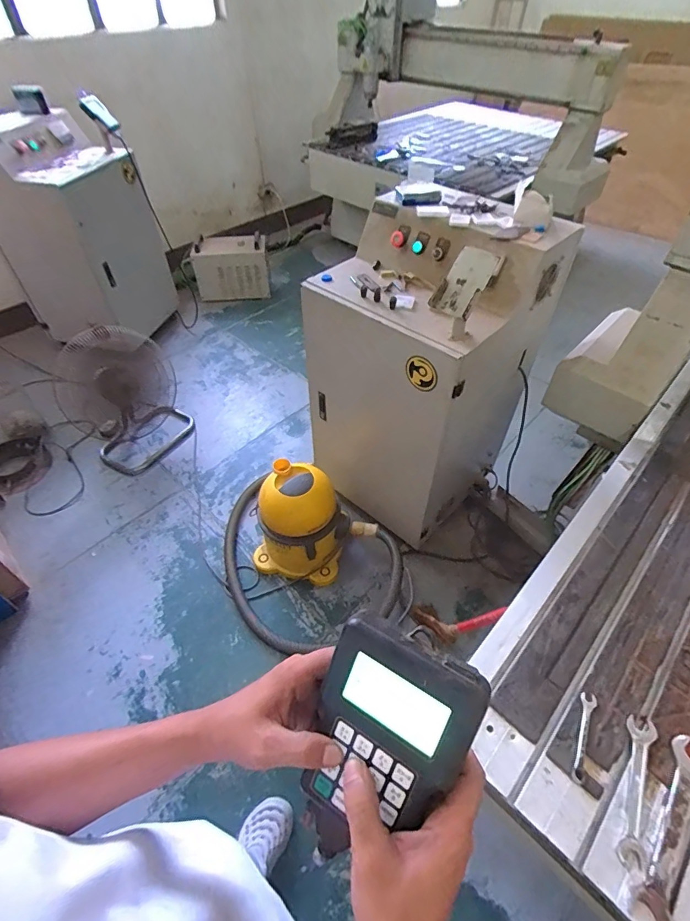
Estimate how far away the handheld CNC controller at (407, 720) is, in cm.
31.6
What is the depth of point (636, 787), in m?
0.638
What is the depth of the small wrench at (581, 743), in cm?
68.0
